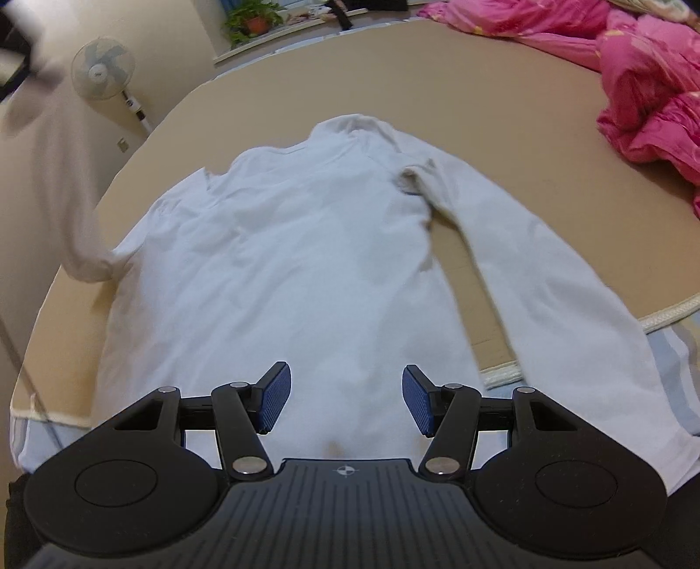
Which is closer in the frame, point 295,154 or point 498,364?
point 498,364

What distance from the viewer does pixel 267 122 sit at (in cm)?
58.4

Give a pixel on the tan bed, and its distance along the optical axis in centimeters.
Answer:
(502,114), 41.6 centimeters

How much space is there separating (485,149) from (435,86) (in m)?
0.262

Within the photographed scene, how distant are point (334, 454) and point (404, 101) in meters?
0.549

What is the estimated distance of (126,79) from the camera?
1.274 m

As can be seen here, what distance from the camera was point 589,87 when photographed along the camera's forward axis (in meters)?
0.441

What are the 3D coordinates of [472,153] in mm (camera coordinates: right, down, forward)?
(159, -178, 368)

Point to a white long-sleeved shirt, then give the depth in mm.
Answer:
(288, 272), 305 mm

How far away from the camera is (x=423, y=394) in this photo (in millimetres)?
102

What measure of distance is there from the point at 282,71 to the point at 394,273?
0.958 meters

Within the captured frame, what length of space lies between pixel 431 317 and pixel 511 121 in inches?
14.85

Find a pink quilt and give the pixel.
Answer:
(647, 65)

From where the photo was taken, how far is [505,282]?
240 mm

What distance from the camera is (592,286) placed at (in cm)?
21.0

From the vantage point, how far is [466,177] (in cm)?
30.3

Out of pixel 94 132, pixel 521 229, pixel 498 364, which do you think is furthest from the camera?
pixel 94 132

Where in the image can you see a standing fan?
(102,72)

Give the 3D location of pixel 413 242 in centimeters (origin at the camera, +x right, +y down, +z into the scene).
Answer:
(5.6, -4.3, 26.8)

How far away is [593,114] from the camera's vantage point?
1.249 feet

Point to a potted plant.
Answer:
(253,19)
